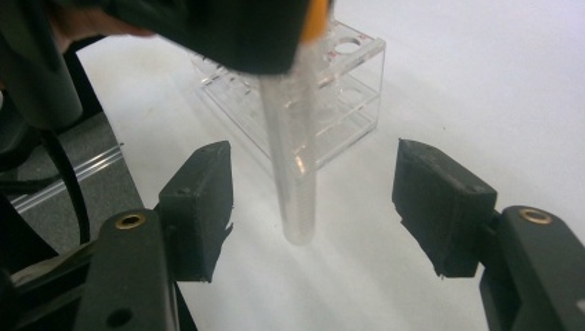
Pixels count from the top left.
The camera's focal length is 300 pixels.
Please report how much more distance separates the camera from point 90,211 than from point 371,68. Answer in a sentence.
Along the viewing axis, point 90,211 lies beyond point 371,68 by 75.9 centimetres.
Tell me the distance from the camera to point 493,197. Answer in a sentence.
The camera's distance to point 493,197 comes out to 7.0 centimetres.
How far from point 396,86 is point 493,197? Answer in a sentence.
As the crow flies, point 493,197 to point 396,86 is 20.4 centimetres.
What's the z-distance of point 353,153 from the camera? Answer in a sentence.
From the viewpoint of this photo, point 353,153 is 22.1 centimetres away.
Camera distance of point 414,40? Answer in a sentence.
The camera sees point 414,40 at a depth of 28.9 centimetres.
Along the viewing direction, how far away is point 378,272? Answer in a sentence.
In this image, the depth of point 378,272 is roughly 17.0 centimetres.
